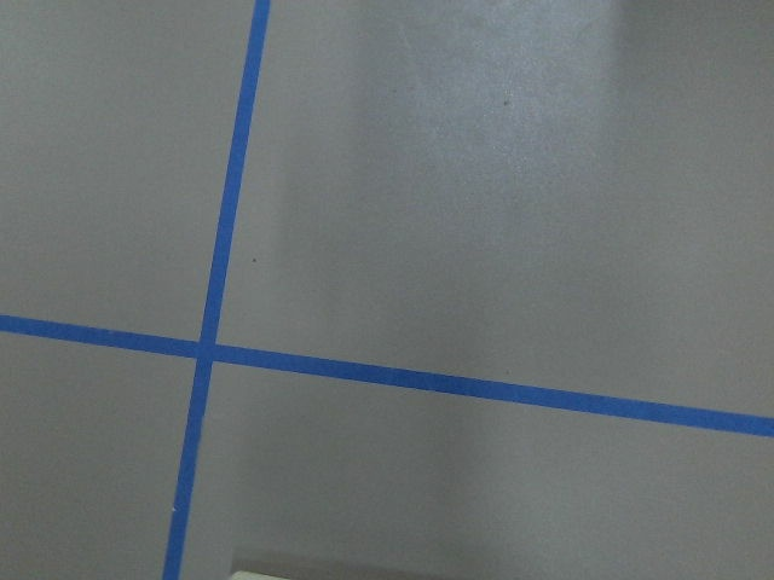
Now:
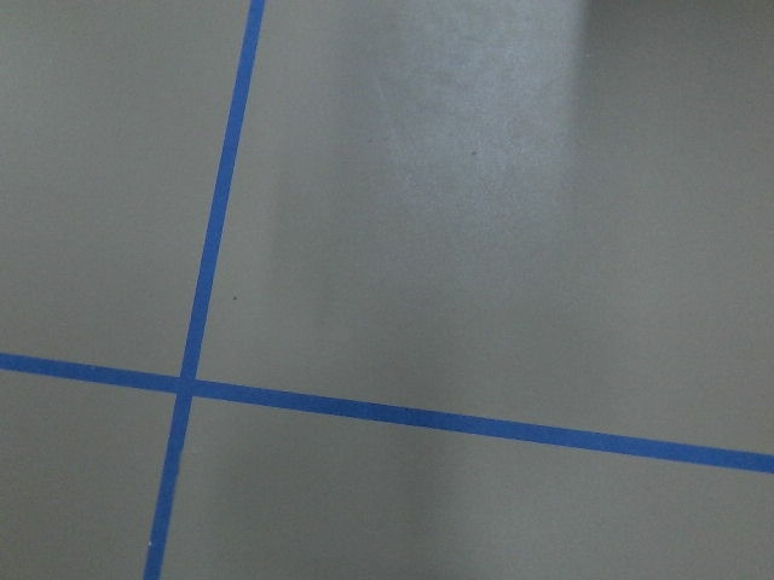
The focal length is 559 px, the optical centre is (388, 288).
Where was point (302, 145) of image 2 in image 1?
[323, 97]
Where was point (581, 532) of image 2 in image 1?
[618, 503]
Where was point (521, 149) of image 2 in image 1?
[558, 97]
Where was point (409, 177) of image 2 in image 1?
[436, 129]
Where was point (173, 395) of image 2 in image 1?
[193, 360]
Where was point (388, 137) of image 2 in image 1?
[414, 86]
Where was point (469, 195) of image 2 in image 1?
[501, 148]
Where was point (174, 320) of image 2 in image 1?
[193, 283]
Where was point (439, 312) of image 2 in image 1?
[469, 273]
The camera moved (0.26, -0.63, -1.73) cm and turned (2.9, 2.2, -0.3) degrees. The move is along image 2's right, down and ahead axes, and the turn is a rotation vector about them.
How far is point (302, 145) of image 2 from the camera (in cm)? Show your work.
Same point in image 1: (323, 97)
Lens distortion: small
Without the rotation = (323, 97) rotated by (-2.9, -2.2, 0.3) degrees = (303, 127)
Disparity in y = 127 - 145 = -18 px
Pixels from centre = 127 - 288 = -161 px
Depth = (focal length * move down - pixels from centre * move ahead) / disparity = (559 * (-0.63) - (-161) * (-1.73)) / (-18) = (-352.17 - 278.53) / (-18) = -630.7 / (-18) = 35.0 cm
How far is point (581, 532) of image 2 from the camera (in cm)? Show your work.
Same point in image 1: (618, 503)
Lens distortion: small
Without the rotation = (618, 503) rotated by (-2.9, -2.2, 0.3) degrees = (597, 534)
Disparity in x = 597 - 581 = 16 px
Pixels from centre = 597 - 388 = 209 px
Depth = (focal length * move right - pixels from centre * move ahead) / disparity = (559 * 0.26 - 209 * (-1.73)) / 16 = (145.34 - (-361.57)) / 16 = 506.91 / 16 = 31.7 cm
